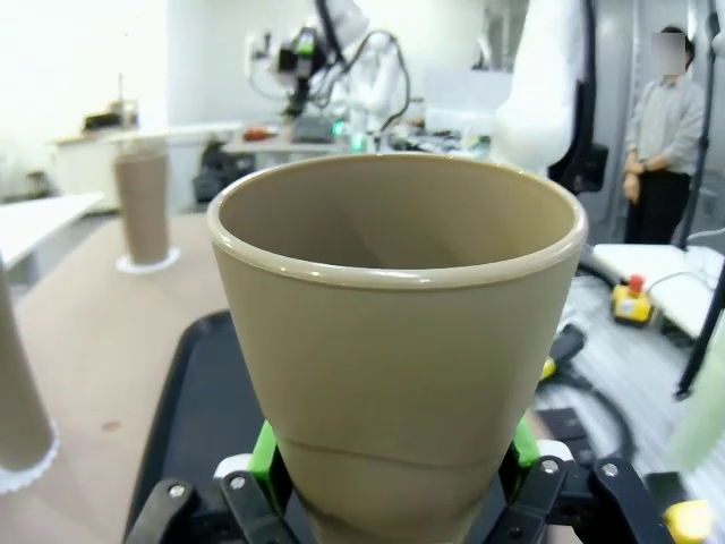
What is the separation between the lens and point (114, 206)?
3.538m

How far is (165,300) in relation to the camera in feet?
1.522

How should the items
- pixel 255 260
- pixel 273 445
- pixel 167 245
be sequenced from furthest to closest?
pixel 167 245 → pixel 273 445 → pixel 255 260

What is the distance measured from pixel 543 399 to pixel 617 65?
3.134 metres

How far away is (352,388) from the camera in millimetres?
66

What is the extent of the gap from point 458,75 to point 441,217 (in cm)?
222.4

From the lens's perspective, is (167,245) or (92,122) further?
(92,122)

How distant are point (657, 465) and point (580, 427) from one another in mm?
133

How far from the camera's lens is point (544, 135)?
0.554 metres

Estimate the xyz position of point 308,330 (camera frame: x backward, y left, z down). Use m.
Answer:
(-0.062, 0.008, 0.008)

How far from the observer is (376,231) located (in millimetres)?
122

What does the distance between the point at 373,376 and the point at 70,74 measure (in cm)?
526.1

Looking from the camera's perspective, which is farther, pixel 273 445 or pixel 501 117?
pixel 501 117

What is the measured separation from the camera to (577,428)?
469mm

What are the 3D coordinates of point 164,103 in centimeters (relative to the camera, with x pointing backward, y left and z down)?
(-307.1, 172.0, -151.3)

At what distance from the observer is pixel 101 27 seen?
3.237 m

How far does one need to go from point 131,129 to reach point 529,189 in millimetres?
3951

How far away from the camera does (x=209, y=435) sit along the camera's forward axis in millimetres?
283

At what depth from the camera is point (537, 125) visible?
554 millimetres

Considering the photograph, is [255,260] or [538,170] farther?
[538,170]

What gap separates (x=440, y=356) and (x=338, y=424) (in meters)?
0.025

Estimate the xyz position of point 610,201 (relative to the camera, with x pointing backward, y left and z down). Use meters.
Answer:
(-3.413, -2.362, -0.737)

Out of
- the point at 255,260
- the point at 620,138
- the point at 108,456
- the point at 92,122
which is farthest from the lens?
the point at 92,122
